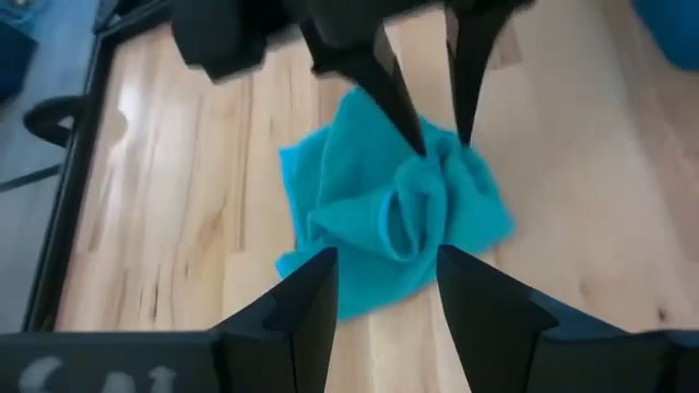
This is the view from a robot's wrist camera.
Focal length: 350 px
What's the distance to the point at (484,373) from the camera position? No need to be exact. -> 8 cm
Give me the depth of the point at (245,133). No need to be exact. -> 34 cm
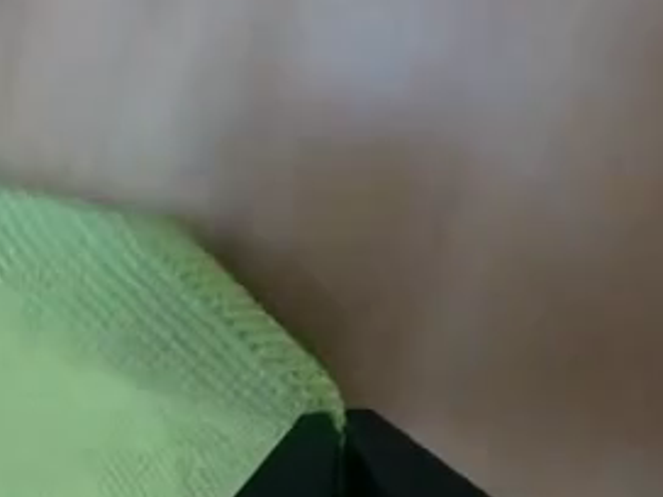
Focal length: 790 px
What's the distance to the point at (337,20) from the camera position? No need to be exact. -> 10 cm
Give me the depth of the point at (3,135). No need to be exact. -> 12 cm
